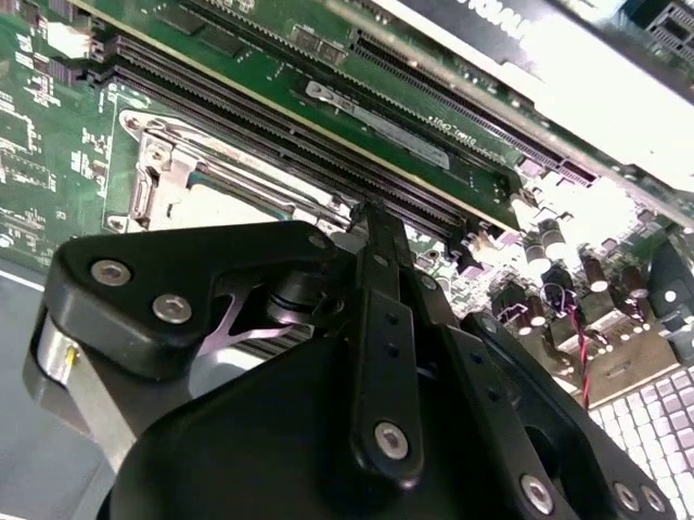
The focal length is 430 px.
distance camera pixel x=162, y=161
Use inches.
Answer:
6.3 in
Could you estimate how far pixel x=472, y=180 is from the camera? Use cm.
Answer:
13.4 cm
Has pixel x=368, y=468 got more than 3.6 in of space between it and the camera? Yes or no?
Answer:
no
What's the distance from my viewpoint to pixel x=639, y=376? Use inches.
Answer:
6.4 in
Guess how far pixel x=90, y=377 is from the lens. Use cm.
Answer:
7.1 cm
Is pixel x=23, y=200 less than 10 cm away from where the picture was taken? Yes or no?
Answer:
no
